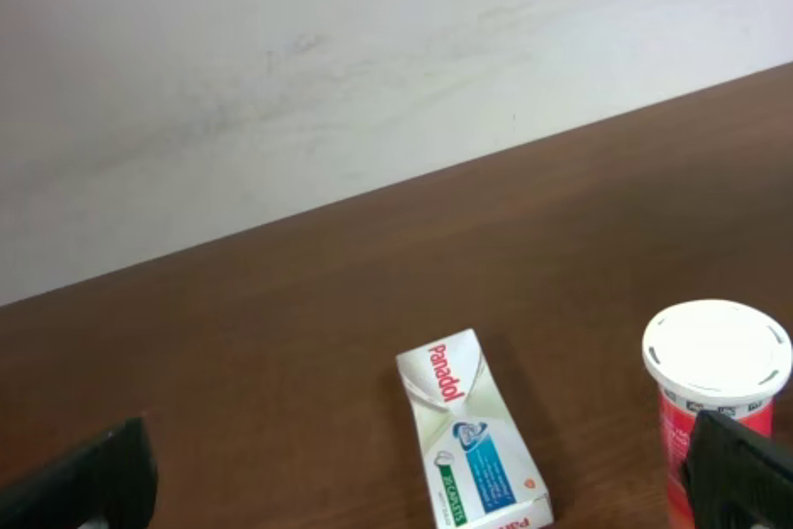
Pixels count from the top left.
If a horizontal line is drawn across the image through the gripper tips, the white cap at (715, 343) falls above it.
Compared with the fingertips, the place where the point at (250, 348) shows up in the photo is higher.
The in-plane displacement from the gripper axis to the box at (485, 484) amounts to 27 mm right and 132 mm down.
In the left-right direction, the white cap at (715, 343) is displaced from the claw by 77 mm right.
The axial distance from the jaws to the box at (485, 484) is 105 mm.
